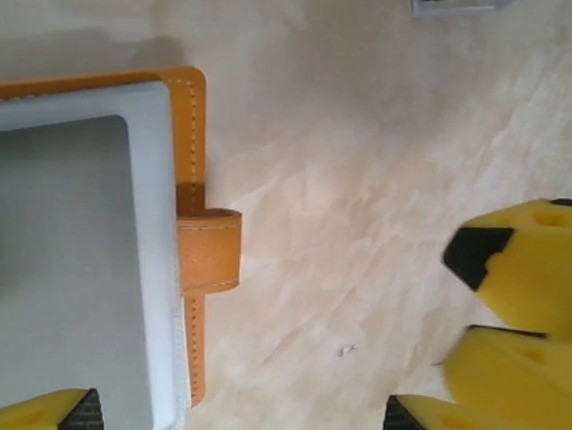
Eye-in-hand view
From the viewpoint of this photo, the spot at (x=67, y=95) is 10.5 centimetres away.
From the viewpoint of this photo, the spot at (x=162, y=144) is 12.1 centimetres away.
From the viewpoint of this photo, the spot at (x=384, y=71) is 21.2 centimetres away.
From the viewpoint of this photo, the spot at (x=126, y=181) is 11.8 centimetres away.
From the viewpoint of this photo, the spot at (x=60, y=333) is 11.8 centimetres away.
